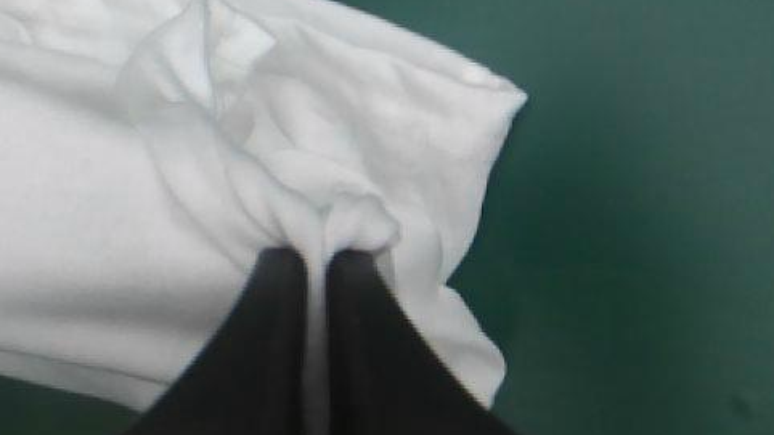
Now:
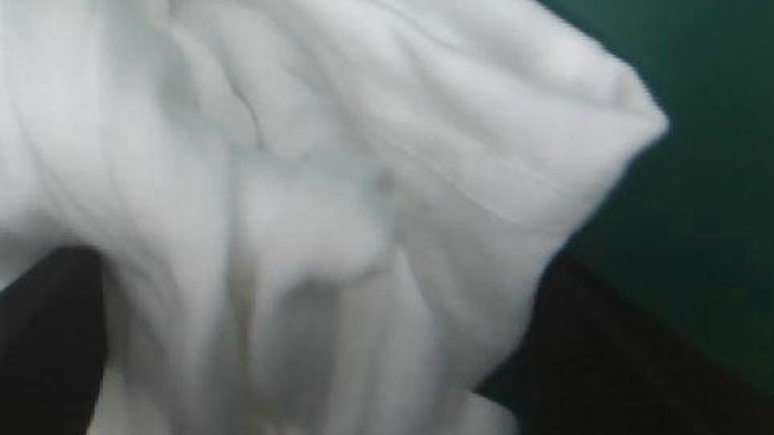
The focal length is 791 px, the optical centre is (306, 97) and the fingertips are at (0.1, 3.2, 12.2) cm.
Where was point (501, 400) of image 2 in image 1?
[460, 289]
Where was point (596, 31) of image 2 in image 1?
[485, 62]
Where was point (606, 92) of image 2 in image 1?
[496, 85]
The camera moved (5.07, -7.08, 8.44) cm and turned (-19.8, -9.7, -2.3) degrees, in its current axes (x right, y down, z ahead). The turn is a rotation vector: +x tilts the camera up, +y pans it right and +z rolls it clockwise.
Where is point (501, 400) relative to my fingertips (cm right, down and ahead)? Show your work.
Same point in image 1: (460, 289)
Lens distortion: small
With the camera's turn undone = (460, 289) rotated by (19.8, 9.7, 2.3) degrees = (598, 22)
Shift in y = 22 - 400 = -378 px
Pixels from centre = 22 - 97 = -75 px
Depth = (focal length * move down - pixels from centre * move ahead) / shift = (791 * (-7.08) - (-75) * 8.44) / (-378) = (-5600.28 - (-633)) / (-378) = -4967.28 / (-378) = 13.1 cm
Right of the camera = (x - centre x) * depth / focal length = (501 - 306) * 13.1 / 791 = 3.2 cm
Down from the camera = (y - centre y) * depth / focal length = (400 - 97) * 13.1 / 791 = 5.0 cm
From the fingertips = (right, down, depth) - fingertips = (3.2, 5.0, 13.1) - (0.1, 3.2, 12.2) = (3.1, 1.8, 0.9) cm
Between the fingers? no
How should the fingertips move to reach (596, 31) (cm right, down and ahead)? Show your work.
Same point in image 1: (485, 62)
Lens distortion: small
With the camera's turn undone = (485, 62) rotated by (19.8, 9.7, 2.3) degrees = (663, -228)
Shift in y = -228 - 31 = -259 px
Pixels from centre = -228 - 97 = -325 px
Depth = (focal length * move down - pixels from centre * move ahead) / shift = (791 * (-7.08) - (-325) * 8.44) / (-259) = (-5600.28 - (-2743)) / (-259) = -2857.28 / (-259) = 11.0 cm
Right of the camera = (x - centre x) * depth / focal length = (596 - 306) * 11.0 / 791 = 4.0 cm
Down from the camera = (y - centre y) * depth / focal length = (31 - 97) * 11.0 / 791 = -0.9 cm
From the fingertips = (right, down, depth) - fingertips = (4.0, -0.9, 11.0) - (0.1, 3.2, 12.2) = (3.9, -4.1, -1.2) cm
Between the fingers? no
